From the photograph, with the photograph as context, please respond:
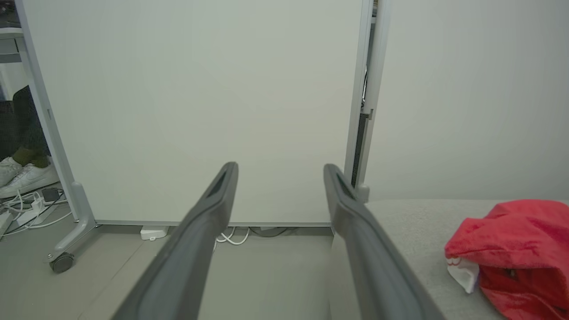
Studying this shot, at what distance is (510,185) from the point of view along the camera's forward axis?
0.75 m

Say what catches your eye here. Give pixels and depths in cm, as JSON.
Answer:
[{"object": "grey seat", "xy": [409, 230], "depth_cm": 36.2}]

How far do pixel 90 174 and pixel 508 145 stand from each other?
56.79 inches

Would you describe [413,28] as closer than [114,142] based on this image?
Yes

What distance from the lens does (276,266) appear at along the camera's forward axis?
2.381 ft

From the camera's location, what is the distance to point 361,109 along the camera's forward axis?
0.67 meters

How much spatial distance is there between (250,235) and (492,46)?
999 mm

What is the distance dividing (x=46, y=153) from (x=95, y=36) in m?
1.12

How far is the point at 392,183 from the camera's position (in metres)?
0.75

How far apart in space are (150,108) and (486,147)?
109.3 cm

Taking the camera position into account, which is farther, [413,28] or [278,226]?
[278,226]

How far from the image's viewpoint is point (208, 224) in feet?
0.24

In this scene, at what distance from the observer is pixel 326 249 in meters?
0.79

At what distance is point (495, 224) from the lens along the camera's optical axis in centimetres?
23.3

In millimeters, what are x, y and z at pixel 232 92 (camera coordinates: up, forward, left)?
(197, 644, 150)

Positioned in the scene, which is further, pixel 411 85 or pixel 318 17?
pixel 411 85

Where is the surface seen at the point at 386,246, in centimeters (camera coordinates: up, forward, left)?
(-2.6, 6.4, -3.1)

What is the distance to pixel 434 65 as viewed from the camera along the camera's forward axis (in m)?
0.61
